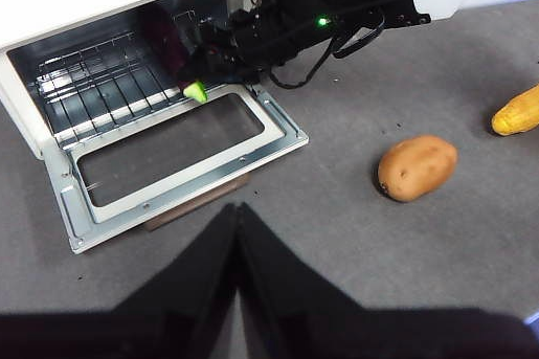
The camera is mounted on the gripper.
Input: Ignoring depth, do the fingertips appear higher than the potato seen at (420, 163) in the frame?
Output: no
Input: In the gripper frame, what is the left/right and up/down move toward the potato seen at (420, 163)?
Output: right: 19.9cm, down: 15.2cm
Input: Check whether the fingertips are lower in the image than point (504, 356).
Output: no
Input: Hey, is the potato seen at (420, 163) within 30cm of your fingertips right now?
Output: no
